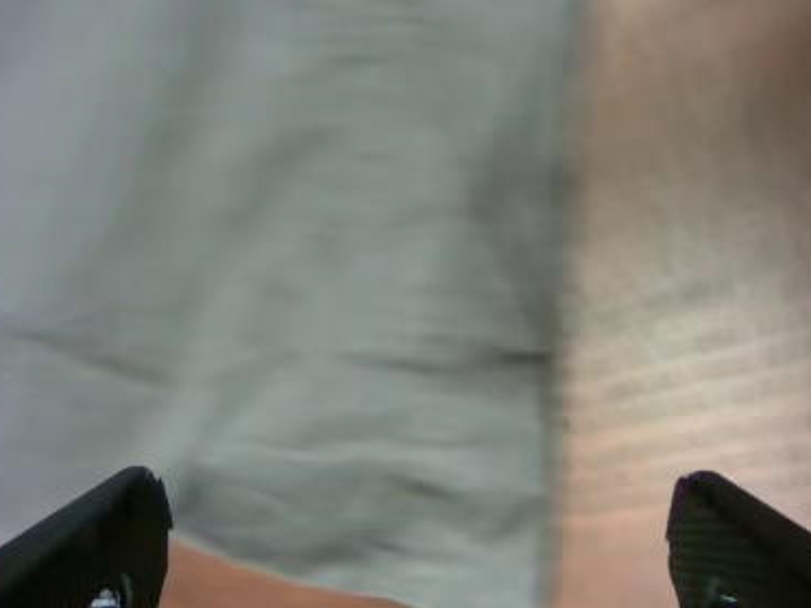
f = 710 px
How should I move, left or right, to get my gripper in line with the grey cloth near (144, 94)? Left.
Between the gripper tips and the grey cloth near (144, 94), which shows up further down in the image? The gripper tips.
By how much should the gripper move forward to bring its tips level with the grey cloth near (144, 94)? 0.131 m.
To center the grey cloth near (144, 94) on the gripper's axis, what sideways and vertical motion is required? Left: 0.079 m, then up: 0.027 m.
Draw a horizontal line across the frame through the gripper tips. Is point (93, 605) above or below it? Below.
